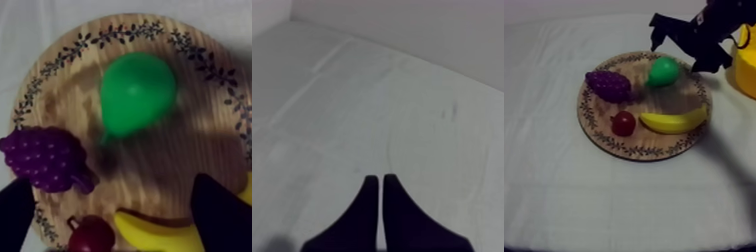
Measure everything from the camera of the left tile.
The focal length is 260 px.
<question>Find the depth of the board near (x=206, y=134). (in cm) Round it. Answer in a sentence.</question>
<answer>In camera coordinates, the board near (x=206, y=134) has a depth of 23 cm.</answer>
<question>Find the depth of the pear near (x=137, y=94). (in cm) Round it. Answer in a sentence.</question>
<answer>In camera coordinates, the pear near (x=137, y=94) has a depth of 20 cm.</answer>
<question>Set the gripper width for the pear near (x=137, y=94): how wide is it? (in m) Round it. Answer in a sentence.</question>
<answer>The real-world width of the pear near (x=137, y=94) is close to 0.06 m.</answer>
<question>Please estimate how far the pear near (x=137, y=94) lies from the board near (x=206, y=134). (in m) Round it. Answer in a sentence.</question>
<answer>The distance from the pear near (x=137, y=94) to the board near (x=206, y=134) is 0.08 m.</answer>
